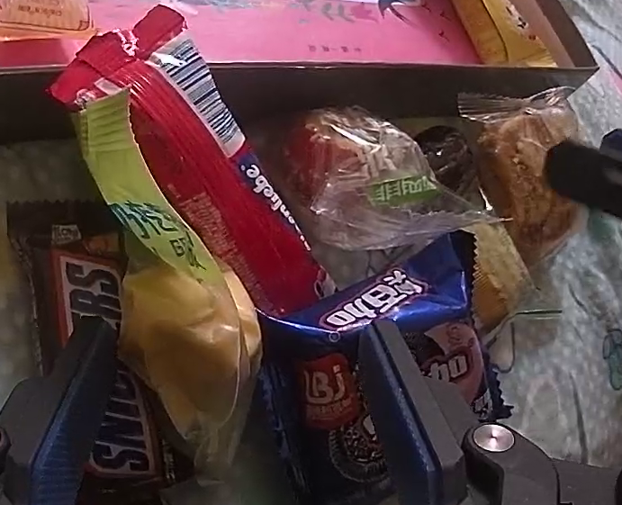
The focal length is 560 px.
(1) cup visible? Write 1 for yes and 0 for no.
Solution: 0
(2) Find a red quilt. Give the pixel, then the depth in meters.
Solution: No red quilt in this image
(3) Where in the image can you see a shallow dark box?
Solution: [314, 86]
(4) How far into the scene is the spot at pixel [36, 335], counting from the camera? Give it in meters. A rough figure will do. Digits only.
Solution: 0.13
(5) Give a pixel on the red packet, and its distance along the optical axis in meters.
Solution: [183, 146], 0.12 m
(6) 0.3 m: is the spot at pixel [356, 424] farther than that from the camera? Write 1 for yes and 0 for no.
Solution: 0
